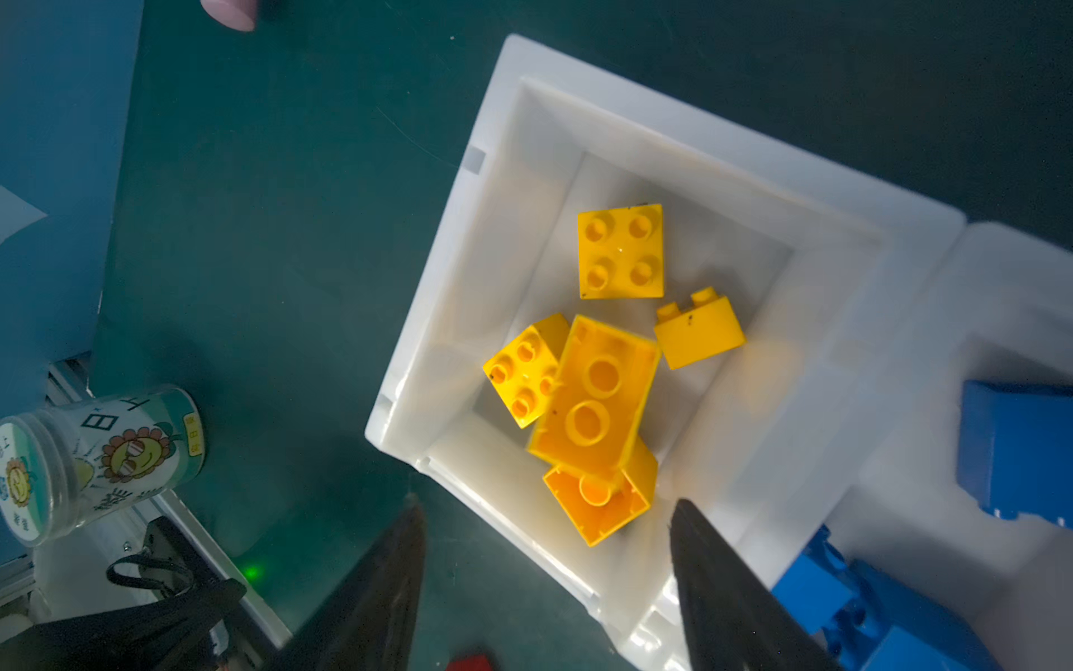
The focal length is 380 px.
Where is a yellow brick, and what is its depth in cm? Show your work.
Pixel: (620, 236)
Endpoints: (579, 252), (662, 250)
Apparent span = sqrt((662 - 579)^2 + (252 - 250)^2) = 83 px
Real span ≈ 3.0 cm
Depth = focal length * real span / apparent span = 380 * 3.0 / 83 = 13.7 cm
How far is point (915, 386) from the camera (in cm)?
8.8
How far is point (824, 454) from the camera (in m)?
0.095
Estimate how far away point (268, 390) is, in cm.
28.7
